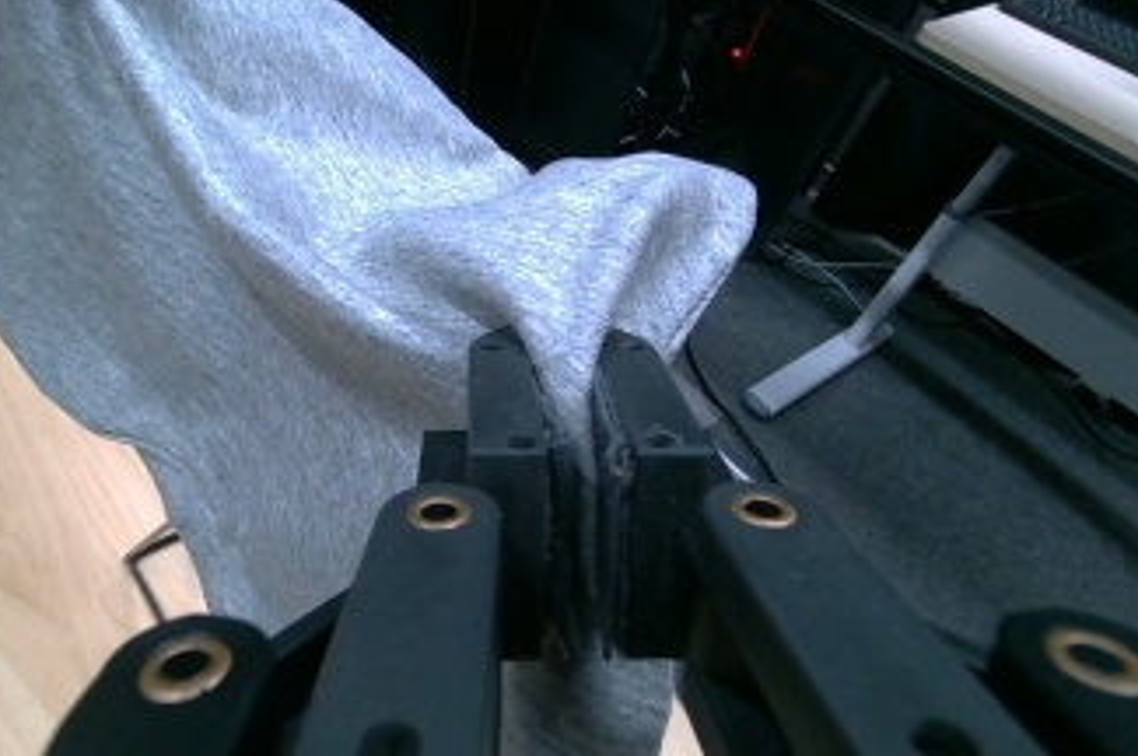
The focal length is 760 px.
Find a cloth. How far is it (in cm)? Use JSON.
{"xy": [260, 232], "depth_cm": 16.2}
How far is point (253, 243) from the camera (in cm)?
16.1
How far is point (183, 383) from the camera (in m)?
0.20
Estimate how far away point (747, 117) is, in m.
1.94
